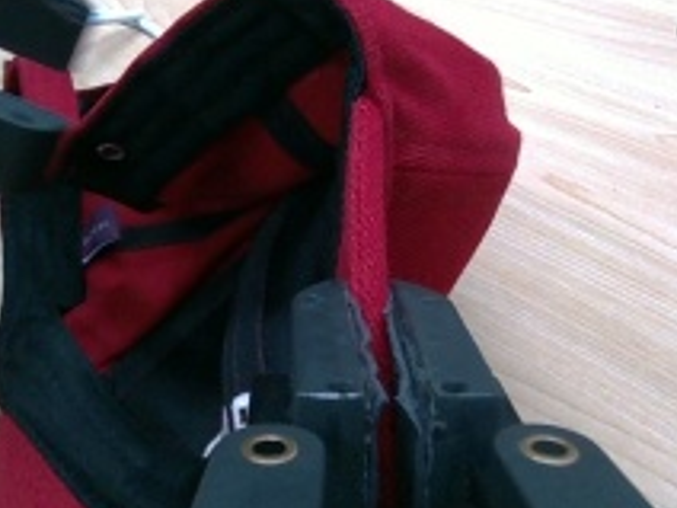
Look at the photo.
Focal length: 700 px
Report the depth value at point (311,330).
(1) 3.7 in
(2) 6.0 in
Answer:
(1)
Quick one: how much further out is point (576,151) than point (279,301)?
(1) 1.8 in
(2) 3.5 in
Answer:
(2)
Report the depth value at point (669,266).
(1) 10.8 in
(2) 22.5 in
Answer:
(1)
